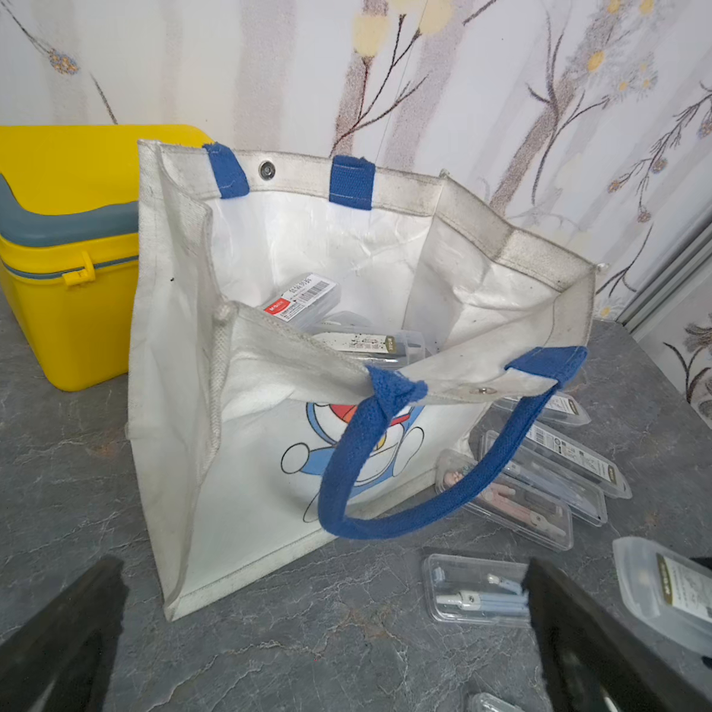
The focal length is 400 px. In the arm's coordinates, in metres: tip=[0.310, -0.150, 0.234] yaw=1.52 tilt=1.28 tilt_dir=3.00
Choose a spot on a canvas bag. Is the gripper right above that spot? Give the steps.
Canvas bag: at (251, 494)
Where the gripper would land: (217, 703)
Gap right in the picture ≈ -0.004 m
Gap up in the picture ≈ 0.089 m
Picture right, in the arm's axes = (cos(yaw), sin(yaw)) = (cos(1.52), sin(1.52)) = (0.051, 0.999)
Picture up, in the arm's axes = (-sin(yaw), cos(yaw)) = (-0.999, 0.051)
Move = gap right × picture right + gap up × picture up = -0.004 × (0.051, 0.999) + 0.089 × (-0.999, 0.051) = (-0.089, 0.001) m
Target = tip + move = (0.310, -0.150) + (-0.089, 0.001) = (0.221, -0.149) m
Length of the move = √((-0.089)² + 0.001²) = 0.089 m
Lined up (within 0.02 m)? 0.089 ≥ 0.02, so no
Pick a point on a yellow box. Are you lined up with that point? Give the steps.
Yellow box: at (53, 277)
Where the gripper would land: (217, 703)
Gap right in the picture ≈ -0.157 m
Gap up in the picture ≈ 0.186 m
Picture right, in the arm's axes = (cos(yaw), sin(yaw)) = (cos(1.52), sin(1.52)) = (0.051, 0.999)
Picture up, in the arm's axes = (-sin(yaw), cos(yaw)) = (-0.999, 0.051)
Move = gap right × picture right + gap up × picture up = -0.157 × (0.051, 0.999) + 0.186 × (-0.999, 0.051) = (-0.194, -0.147) m
Target = tip + move = (0.310, -0.150) + (-0.194, -0.147) = (0.116, -0.297) m
Length of the move = √((-0.194)² + (-0.147)²) = 0.243 m
Lined up (within 0.02 m)? 0.243 ≥ 0.02, so no
